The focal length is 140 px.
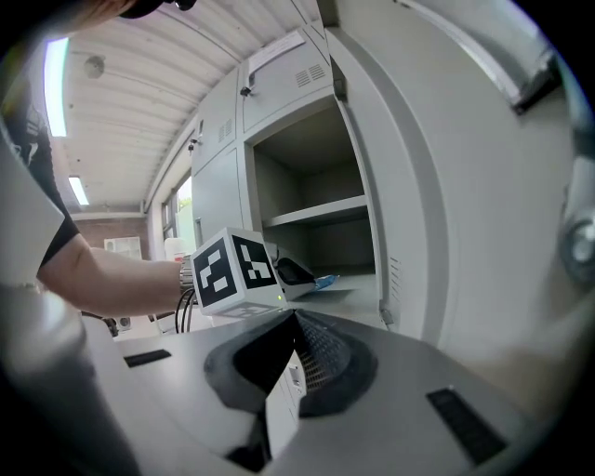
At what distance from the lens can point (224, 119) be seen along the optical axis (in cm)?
34.6

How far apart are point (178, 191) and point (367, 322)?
3.51 metres

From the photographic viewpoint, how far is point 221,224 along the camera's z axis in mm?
363

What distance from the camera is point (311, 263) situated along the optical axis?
679 mm

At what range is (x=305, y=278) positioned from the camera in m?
0.25

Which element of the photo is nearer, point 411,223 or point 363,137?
point 411,223

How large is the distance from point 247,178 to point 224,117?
11.23 inches

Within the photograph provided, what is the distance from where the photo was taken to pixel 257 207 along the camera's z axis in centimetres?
32.4

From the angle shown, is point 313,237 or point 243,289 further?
point 313,237

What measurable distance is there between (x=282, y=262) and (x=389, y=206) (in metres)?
0.17

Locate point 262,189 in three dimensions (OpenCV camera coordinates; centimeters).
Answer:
(-9.7, -14.0, 37.5)

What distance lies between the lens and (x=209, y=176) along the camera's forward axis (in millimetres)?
384

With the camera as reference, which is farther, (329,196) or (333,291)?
(329,196)

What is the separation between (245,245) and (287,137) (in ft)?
1.12

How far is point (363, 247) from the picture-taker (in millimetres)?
578

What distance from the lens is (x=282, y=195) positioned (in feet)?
1.55

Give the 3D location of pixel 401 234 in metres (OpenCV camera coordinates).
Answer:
(0.113, -0.005, 0.134)

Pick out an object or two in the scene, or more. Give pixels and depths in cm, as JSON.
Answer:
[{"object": "packet", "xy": [326, 279], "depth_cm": 28.8}]
